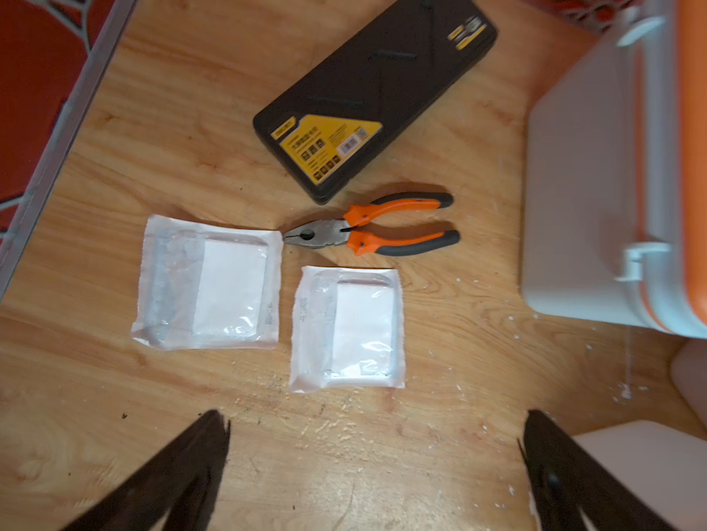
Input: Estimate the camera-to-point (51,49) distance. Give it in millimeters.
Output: 287 mm
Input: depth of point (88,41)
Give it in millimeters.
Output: 311 mm
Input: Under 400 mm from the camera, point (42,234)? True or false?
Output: true
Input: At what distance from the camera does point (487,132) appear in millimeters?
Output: 300 mm
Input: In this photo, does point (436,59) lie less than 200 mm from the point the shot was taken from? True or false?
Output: false
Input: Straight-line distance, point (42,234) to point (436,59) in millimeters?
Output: 372 mm
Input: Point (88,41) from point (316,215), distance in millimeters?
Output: 284 mm
